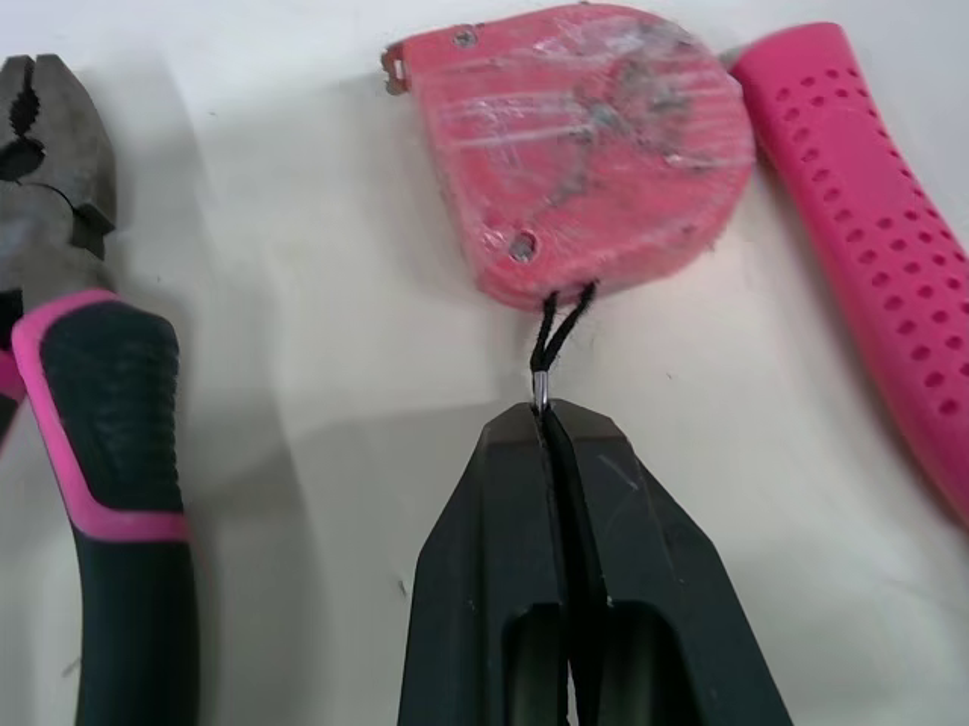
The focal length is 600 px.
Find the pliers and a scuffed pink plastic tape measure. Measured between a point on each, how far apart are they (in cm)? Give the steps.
Pliers: at (93, 359), depth ≈ 8.6 cm
Scuffed pink plastic tape measure: at (591, 135), depth ≈ 10.9 cm
Difference across the image ≈ 8.7 cm
Depth difference = 10.9 - 8.6 = 2.3 cm
Distance = √(difference across the image² + depth difference²) = √(8.7² + 2.3²) = 9.0 cm
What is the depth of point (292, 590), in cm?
9.3
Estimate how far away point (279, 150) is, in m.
0.124
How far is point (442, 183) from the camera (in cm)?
11.1
